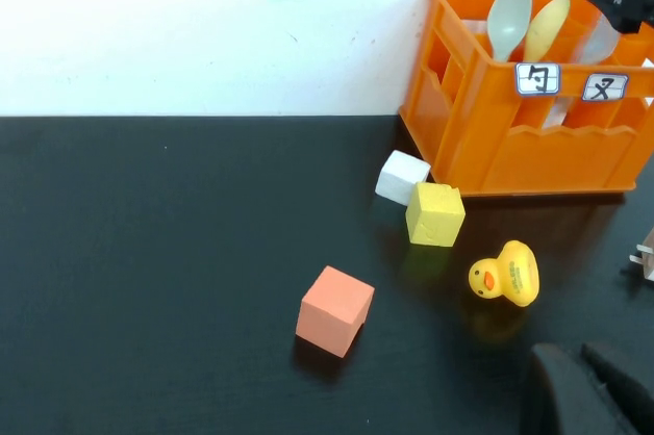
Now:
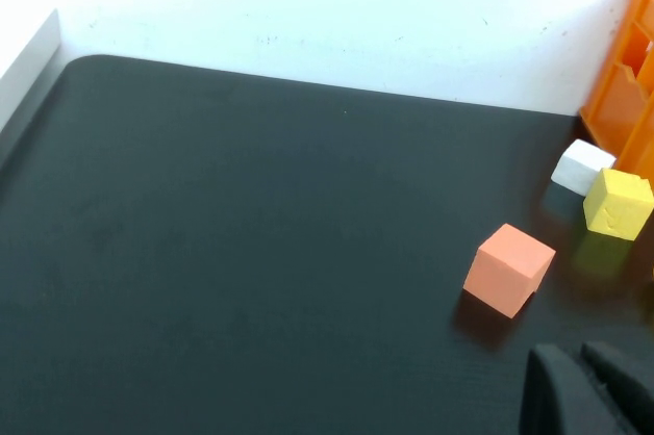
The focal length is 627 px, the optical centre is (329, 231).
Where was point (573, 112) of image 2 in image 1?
[393, 112]
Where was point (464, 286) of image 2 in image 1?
[297, 332]
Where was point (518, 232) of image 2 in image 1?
[338, 274]
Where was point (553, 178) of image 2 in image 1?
[377, 191]
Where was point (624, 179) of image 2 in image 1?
[436, 192]
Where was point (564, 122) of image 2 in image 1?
[387, 122]
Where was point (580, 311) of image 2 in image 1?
[406, 334]
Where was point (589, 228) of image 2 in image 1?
[412, 241]
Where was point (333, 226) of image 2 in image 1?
[160, 289]
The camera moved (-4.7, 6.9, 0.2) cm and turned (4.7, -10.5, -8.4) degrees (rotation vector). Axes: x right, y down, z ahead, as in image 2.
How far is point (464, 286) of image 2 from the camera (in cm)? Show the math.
Match in image 1: (297, 332)
Lens distortion: small
Without the rotation = (297, 332) rotated by (-4.7, 10.5, 8.4) degrees = (394, 389)
Disparity in y = 389 - 286 = 103 px
Pixels from centre = 389 - 231 = 158 px
Depth = (focal length * move down - pixels from centre * move ahead) / disparity = (627 * 6.9 - 158 * 0.2) / 103 = (4326.3 - 31.6) / 103 = 4294.7 / 103 = 41.7 cm
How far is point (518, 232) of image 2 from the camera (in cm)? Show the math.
Match in image 1: (338, 274)
Lens distortion: small
Without the rotation = (338, 274) rotated by (-4.7, 10.5, 8.4) degrees = (444, 337)
Disparity in y = 337 - 232 = 105 px
Pixels from centre = 337 - 231 = 106 px
Depth = (focal length * move down - pixels from centre * move ahead) / disparity = (627 * 6.9 - 106 * 0.2) / 105 = (4326.3 - 21.2) / 105 = 4305.1 / 105 = 41.0 cm
